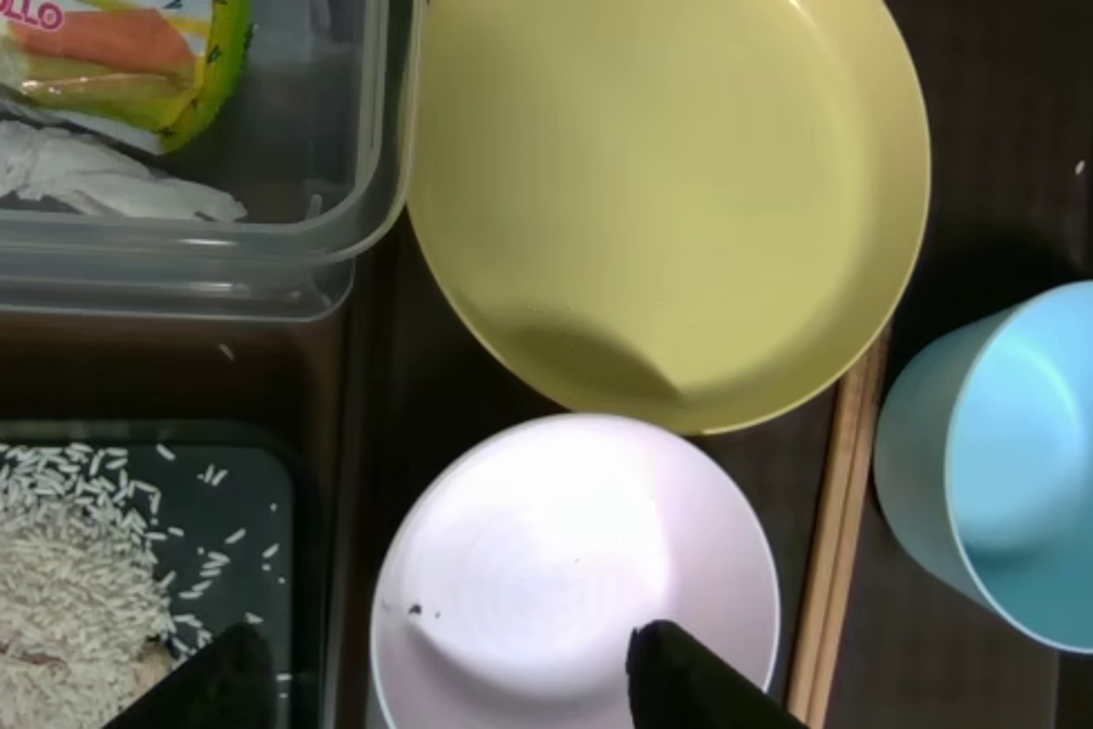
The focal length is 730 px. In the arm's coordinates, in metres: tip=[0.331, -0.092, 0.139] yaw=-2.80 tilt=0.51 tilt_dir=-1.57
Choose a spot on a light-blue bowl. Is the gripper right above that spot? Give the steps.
Light-blue bowl: at (1013, 459)
Where the gripper would land: (358, 517)
Error right in the picture: about 0.250 m
Error up in the picture: about 0.020 m
Picture right, in the arm's axes = (cos(yaw), sin(yaw)) = (cos(-2.80), sin(-2.80)) = (-0.942, -0.335)
Picture up, in the arm's axes = (-sin(yaw), cos(yaw)) = (0.335, -0.942)
Move = error right * picture right + error up * picture up = 0.250 * (-0.942, -0.335) + 0.020 * (0.335, -0.942) = (-0.229, -0.103) m
Goal = tip + move = (0.331, -0.092) + (-0.229, -0.103) = (0.102, -0.195) m
Length of the move = sqrt((-0.229)^2 + (-0.103)^2) = 0.251 m
Lined up (within 0.02 m)? 0.251 >= 0.02, so no
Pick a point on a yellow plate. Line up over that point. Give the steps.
Yellow plate: at (671, 180)
Where the gripper would land: (358, 517)
Error right in the picture: about 0.106 m
Error up in the picture: about 0.117 m
Picture right, in the arm's axes = (cos(yaw), sin(yaw)) = (cos(-2.80), sin(-2.80)) = (-0.942, -0.335)
Picture up, in the arm's axes = (-sin(yaw), cos(yaw)) = (0.335, -0.942)
Move = error right * picture right + error up * picture up = 0.106 * (-0.942, -0.335) + 0.117 * (0.335, -0.942) = (-0.061, -0.146) m
Goal = tip + move = (0.331, -0.092) + (-0.061, -0.146) = (0.270, -0.238) m
Length of the move = sqrt((-0.061)^2 + (-0.146)^2) = 0.158 m
Lined up already (within 0.02 m)? 0.158 >= 0.02, so no
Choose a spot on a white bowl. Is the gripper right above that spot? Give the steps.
White bowl: at (582, 535)
Where the gripper would land: (358, 517)
Error right in the picture: about 0.074 m
Error up in the picture: about -0.006 m
Picture right, in the arm's axes = (cos(yaw), sin(yaw)) = (cos(-2.80), sin(-2.80)) = (-0.942, -0.335)
Picture up, in the arm's axes = (-sin(yaw), cos(yaw)) = (0.335, -0.942)
Move = error right * picture right + error up * picture up = 0.074 * (-0.942, -0.335) + (-0.006) * (0.335, -0.942) = (-0.072, -0.019) m
Goal = tip + move = (0.331, -0.092) + (-0.072, -0.019) = (0.259, -0.111) m
Length of the move = sqrt((-0.072)^2 + (-0.019)^2) = 0.074 m
Lined up (within 0.02 m)? 0.074 >= 0.02, so no
